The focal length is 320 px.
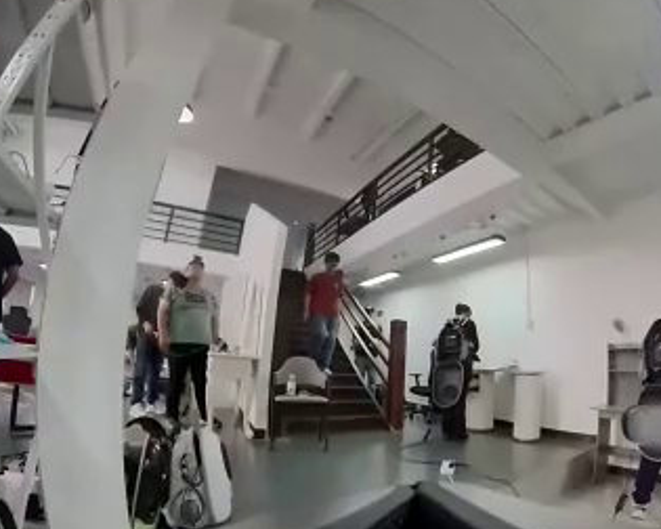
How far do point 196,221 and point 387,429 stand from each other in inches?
195.62

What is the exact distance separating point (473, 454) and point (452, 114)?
2449 millimetres

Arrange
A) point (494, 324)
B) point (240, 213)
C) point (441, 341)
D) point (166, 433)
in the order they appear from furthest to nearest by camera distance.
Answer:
point (240, 213) > point (494, 324) > point (441, 341) > point (166, 433)

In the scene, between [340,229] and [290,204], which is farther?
[290,204]

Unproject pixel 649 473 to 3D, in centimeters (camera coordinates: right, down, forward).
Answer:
(173.4, 110.6, 93.7)

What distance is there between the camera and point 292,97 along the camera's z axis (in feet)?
19.300

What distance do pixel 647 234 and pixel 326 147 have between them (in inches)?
245.80

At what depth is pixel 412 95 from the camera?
5.483ft

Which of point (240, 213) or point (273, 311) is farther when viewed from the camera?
point (240, 213)

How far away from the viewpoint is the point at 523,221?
3.217 metres

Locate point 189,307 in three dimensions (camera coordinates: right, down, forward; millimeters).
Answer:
(-1284, 354, 2867)

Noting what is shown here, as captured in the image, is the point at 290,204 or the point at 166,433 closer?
the point at 166,433

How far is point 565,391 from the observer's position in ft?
7.763

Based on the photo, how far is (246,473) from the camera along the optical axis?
1.652m

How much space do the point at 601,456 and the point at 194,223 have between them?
22.234 ft

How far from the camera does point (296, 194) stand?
6.889 metres

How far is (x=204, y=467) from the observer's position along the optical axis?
3.644 feet

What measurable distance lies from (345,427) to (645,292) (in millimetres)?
3111

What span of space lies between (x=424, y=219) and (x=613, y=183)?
1.869 meters

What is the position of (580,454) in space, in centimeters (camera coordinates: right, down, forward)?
(196.0, 148.0, 172.1)

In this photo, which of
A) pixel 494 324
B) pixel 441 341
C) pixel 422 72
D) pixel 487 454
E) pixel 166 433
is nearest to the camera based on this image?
pixel 166 433

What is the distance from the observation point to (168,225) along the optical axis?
5.766 meters

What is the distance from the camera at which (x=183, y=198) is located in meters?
5.937
